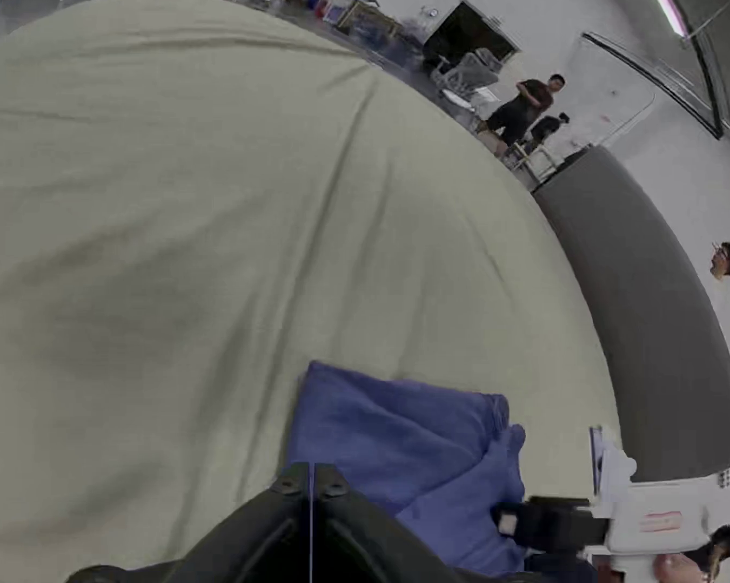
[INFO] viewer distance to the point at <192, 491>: 13.1cm
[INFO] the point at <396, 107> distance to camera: 73.5cm
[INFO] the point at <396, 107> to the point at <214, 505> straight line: 87.9cm
